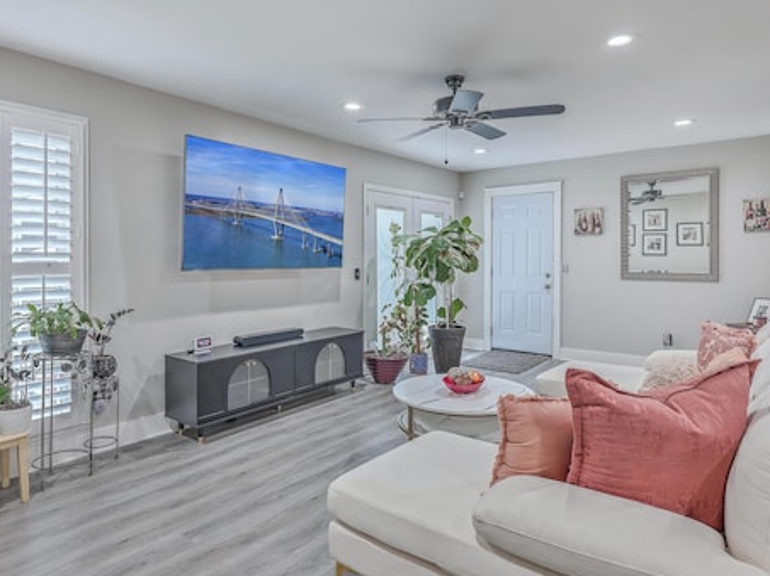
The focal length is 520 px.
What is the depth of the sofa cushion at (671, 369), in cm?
320.8
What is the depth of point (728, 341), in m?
2.977
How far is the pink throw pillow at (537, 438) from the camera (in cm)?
168.2
